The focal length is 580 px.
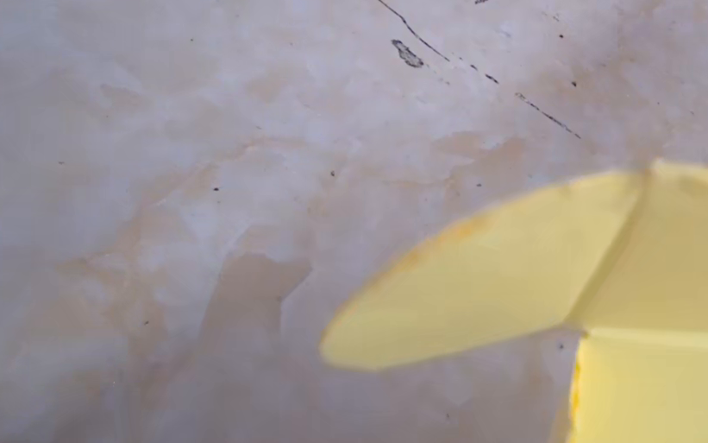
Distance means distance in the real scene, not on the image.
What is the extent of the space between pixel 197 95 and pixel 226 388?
127 mm

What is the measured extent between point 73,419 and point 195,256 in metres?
0.060

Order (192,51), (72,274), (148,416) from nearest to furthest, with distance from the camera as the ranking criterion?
(148,416) → (72,274) → (192,51)

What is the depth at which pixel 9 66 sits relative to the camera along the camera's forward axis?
0.288m

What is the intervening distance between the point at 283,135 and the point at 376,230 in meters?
0.061

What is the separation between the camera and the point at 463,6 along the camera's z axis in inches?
13.58

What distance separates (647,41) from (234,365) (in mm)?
305

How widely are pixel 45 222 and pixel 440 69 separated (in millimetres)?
179

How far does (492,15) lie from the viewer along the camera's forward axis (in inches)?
13.56

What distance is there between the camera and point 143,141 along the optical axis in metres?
0.272

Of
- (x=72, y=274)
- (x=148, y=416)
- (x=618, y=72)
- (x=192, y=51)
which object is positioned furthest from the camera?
(x=618, y=72)

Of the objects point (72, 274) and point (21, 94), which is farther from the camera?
point (21, 94)

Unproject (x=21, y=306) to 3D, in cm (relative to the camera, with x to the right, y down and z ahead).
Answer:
(-10.0, 2.5, 23.2)

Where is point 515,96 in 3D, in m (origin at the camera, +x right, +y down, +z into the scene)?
(0.088, -0.064, 0.309)

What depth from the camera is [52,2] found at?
0.311m

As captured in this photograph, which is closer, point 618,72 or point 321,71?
point 321,71

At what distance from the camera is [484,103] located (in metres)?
0.303

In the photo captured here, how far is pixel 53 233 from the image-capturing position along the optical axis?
248 millimetres

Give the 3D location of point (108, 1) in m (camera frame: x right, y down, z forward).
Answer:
(-0.106, -0.095, 0.315)

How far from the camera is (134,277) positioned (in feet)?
0.787

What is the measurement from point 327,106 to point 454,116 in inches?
2.42

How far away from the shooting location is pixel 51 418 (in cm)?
21.4
